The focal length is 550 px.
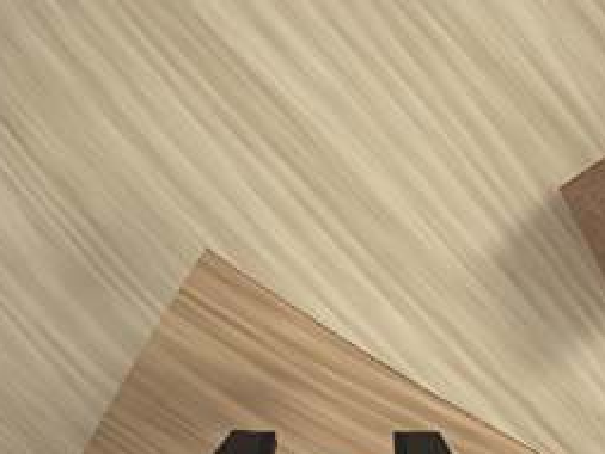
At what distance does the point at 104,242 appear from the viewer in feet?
0.746

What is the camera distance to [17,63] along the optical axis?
0.209 metres

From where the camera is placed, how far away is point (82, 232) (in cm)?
22.7

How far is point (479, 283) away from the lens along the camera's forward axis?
0.217 m

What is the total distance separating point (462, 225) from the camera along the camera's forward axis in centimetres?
21.1

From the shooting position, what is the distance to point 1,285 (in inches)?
9.44

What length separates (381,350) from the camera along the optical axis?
0.230 meters

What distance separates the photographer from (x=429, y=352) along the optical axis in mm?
228

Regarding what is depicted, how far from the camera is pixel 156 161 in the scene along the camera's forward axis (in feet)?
0.705
